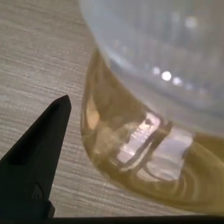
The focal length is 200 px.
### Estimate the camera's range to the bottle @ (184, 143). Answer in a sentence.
Seen from the camera, the bottle @ (184, 143) lies at a depth of 17 centimeters.

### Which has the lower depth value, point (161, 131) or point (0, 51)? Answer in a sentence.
Of point (161, 131) and point (0, 51), the shallower in depth is point (161, 131).

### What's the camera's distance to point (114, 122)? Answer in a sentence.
From where the picture was taken, point (114, 122) is about 18 centimeters away.

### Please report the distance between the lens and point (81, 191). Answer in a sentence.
The camera sees point (81, 191) at a depth of 18 centimeters.

